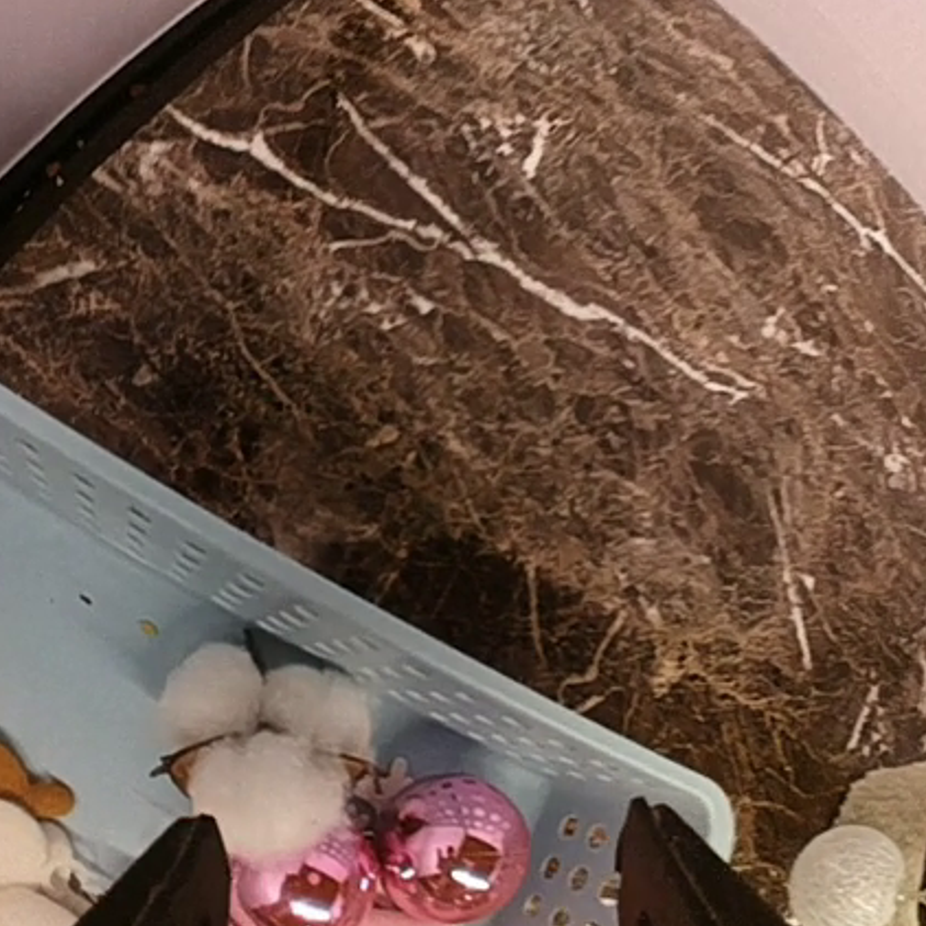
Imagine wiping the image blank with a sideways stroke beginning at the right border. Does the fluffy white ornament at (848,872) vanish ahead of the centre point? Yes
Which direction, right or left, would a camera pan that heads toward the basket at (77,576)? Left
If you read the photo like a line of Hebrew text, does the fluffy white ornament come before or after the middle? Before
